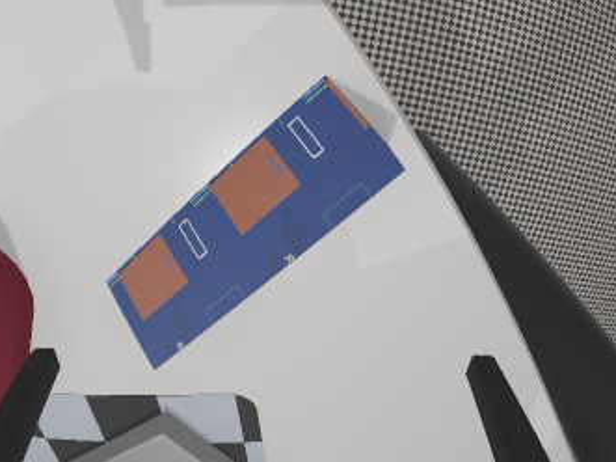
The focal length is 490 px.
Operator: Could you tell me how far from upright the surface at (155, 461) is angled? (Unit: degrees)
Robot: Approx. 90°
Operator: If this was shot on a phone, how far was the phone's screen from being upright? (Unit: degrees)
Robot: Approx. 63°
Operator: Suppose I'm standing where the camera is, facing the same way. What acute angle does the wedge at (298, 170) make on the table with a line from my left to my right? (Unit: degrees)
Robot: Approx. 42°
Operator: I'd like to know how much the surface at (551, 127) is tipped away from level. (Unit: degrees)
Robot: Approx. 0°
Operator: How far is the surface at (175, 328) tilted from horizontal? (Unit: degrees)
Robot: Approx. 37°
